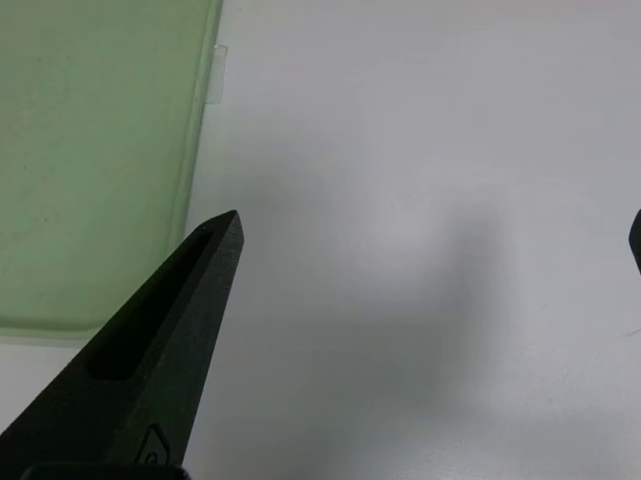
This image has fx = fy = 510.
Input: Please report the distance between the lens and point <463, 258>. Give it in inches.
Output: approx. 8.3 in
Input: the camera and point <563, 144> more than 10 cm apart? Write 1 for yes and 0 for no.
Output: 1
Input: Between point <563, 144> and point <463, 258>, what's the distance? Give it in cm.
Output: approx. 7.4 cm
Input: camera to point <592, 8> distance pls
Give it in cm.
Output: approx. 24.1 cm
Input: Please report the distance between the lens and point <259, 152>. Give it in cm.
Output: approx. 23.4 cm
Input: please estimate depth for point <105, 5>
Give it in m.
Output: approx. 0.260 m
